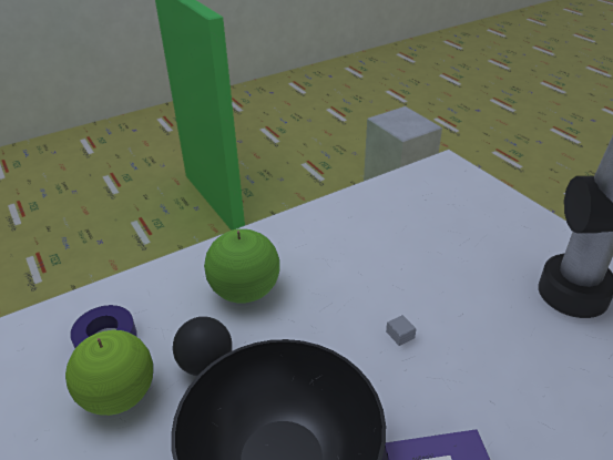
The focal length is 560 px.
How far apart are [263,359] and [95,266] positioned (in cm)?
155.4

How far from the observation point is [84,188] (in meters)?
2.280

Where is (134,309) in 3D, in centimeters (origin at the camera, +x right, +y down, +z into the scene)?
(-18.9, 8.8, 61.8)

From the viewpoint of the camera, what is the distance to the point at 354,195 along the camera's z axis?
2.569 feet

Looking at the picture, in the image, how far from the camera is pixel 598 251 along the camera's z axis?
557 mm

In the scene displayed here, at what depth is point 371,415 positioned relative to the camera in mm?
461

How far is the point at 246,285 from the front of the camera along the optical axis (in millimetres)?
580

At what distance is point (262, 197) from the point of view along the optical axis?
7.256ft

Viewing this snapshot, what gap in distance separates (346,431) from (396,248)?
27.0 centimetres

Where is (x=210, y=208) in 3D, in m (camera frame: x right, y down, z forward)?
(-0.371, -0.081, 2.159)

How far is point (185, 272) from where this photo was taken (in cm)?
66.5

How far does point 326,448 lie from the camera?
0.481 m

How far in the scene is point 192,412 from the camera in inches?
18.39

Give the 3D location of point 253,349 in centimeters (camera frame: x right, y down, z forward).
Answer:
(-4.8, 10.8, 50.5)

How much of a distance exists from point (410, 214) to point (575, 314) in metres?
0.238

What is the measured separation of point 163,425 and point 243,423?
73 millimetres

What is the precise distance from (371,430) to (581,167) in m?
2.224
